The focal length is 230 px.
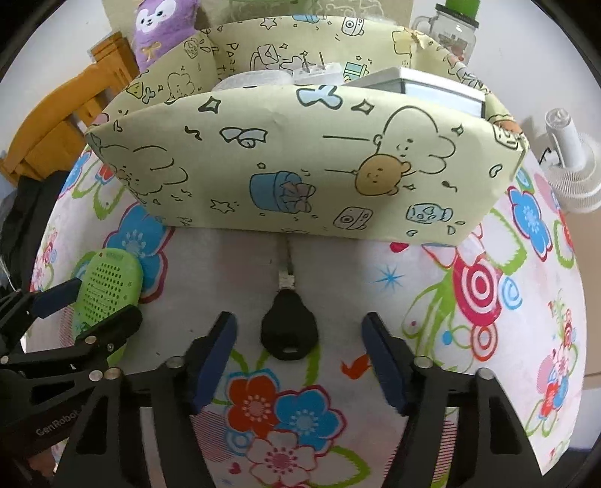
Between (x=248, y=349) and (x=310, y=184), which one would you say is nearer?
(x=310, y=184)

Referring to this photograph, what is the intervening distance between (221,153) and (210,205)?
0.042m

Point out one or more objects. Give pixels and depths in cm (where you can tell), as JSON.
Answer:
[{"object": "green lid", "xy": [464, 7]}, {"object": "pale yellow cartoon-print box", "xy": [300, 169], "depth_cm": 8.1}, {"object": "black-headed key", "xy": [289, 332], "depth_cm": 12.1}, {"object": "small white fan", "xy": [567, 157]}]

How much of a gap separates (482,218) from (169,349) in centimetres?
19.5

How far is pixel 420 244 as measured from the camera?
13.9 cm

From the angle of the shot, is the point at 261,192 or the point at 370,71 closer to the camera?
the point at 261,192

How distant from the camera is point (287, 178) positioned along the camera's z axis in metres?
0.088

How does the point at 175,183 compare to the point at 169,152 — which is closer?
the point at 169,152

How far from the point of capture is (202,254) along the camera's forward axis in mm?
142

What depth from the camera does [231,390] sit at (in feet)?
0.370

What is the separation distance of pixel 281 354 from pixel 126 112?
157 millimetres

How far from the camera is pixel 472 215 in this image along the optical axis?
0.089m

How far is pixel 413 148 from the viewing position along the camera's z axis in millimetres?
63

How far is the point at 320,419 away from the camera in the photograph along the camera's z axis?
0.106 meters

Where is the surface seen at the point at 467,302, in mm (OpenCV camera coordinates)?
(114, 31, 124)

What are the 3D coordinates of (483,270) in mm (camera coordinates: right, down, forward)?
(137, 10, 131)

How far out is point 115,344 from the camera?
0.091 meters

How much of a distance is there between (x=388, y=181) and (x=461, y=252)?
0.102 meters
